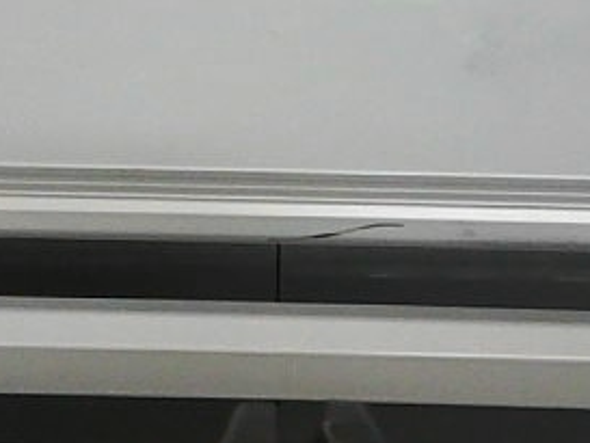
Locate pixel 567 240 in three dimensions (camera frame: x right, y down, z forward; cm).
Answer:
(6.3, 0.4, 24.8)

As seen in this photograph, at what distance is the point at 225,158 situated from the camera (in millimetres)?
237

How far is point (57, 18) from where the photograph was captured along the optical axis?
21.7 cm

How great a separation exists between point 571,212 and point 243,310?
83mm

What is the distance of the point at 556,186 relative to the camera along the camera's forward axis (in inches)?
9.41

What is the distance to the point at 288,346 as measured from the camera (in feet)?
0.895

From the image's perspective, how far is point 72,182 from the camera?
0.242m

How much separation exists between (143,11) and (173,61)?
0.013 metres

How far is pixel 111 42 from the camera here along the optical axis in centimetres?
21.9

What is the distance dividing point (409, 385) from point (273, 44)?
0.342 ft

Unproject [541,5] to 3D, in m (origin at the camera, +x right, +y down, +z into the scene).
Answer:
(0.049, -0.043, 0.212)

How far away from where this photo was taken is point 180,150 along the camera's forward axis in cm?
23.5

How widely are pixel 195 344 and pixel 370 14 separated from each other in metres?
0.103

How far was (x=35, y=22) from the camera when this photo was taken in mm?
217

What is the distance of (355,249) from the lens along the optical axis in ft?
0.820

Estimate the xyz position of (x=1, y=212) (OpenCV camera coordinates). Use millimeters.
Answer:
(-68, -2, 247)

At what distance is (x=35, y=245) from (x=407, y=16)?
10.3cm

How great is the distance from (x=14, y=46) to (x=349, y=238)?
0.283 ft
